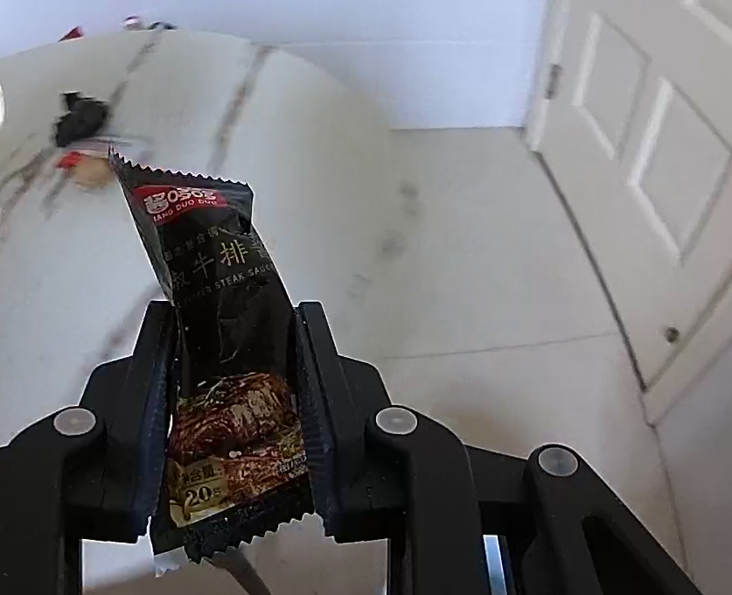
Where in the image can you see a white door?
(699, 76)

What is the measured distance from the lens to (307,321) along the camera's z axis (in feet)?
0.390

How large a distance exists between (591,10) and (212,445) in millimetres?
1288

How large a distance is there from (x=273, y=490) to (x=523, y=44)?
149.9 cm

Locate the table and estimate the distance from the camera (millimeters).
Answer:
(305,146), 364 millimeters

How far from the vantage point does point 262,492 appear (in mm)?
111

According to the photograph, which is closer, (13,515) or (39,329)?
(13,515)

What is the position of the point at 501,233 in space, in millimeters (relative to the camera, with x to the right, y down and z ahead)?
(331, -142, 1284)

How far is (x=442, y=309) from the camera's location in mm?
1137

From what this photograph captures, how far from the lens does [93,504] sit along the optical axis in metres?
0.072

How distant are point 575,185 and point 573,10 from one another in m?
0.435

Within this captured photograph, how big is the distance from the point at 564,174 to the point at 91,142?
49.65 inches

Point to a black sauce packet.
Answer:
(222, 286)

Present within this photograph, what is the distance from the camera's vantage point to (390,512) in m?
0.080

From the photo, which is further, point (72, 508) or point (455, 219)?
point (455, 219)

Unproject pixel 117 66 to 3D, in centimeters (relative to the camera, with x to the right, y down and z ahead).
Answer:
(-22.8, -21.3, 43.3)

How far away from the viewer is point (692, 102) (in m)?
0.798

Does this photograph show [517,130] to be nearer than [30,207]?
No

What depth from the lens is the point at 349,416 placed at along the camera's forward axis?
0.311 feet

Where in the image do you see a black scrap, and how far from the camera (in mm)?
(82,120), 343 mm

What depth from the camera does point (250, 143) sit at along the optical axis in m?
0.363
